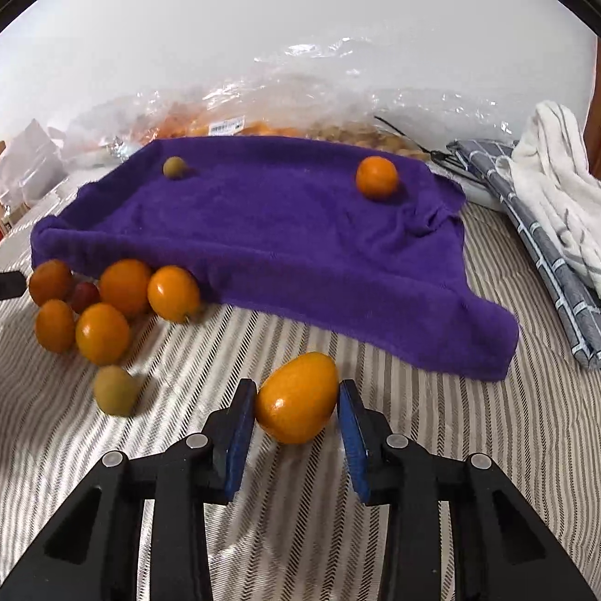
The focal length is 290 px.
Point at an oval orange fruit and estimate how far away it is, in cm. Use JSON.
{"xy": [296, 397], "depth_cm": 10.1}
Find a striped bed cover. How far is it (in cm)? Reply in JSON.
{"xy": [492, 424], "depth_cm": 12.3}
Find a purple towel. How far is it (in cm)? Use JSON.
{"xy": [272, 231], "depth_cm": 21.0}
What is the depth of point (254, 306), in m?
0.166
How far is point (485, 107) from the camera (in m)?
0.218
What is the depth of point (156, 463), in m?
0.068
